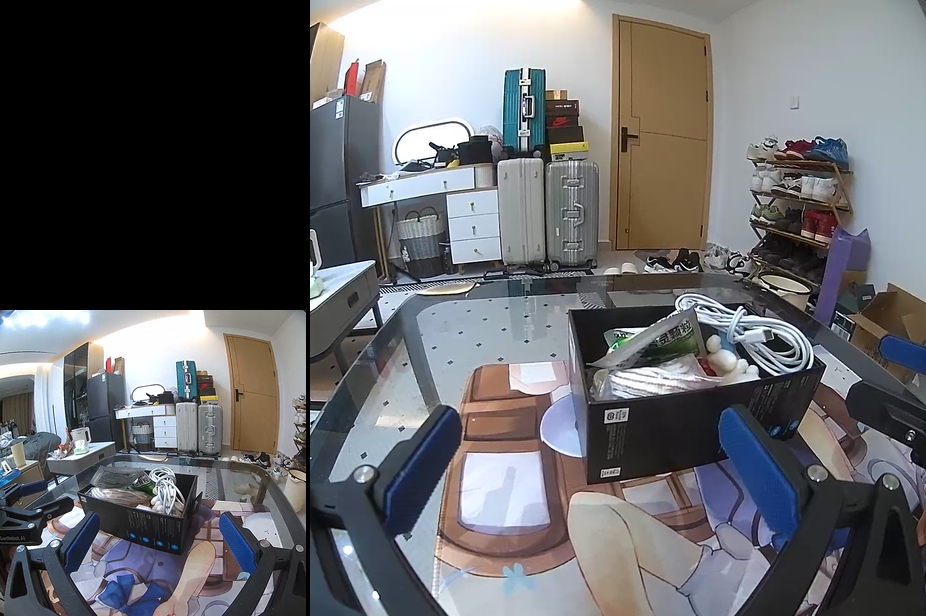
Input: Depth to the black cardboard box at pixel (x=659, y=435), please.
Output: 0.17 meters
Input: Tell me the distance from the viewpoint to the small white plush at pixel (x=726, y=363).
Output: 0.23 meters
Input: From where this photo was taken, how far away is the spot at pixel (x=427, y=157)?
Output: 1.72 meters
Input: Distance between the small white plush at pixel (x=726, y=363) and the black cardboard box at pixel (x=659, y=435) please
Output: 0.09 meters
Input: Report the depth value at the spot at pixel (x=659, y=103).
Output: 2.21 meters
